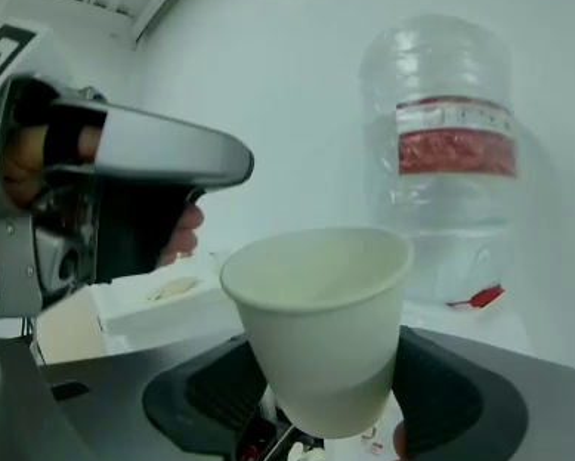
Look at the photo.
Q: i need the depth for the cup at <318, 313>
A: 5.6 centimetres from the camera.
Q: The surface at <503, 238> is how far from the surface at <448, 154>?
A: Roughly 13.2 centimetres in a straight line.
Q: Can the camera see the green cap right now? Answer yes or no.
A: no
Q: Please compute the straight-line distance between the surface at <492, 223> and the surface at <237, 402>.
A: About 30.2 centimetres.
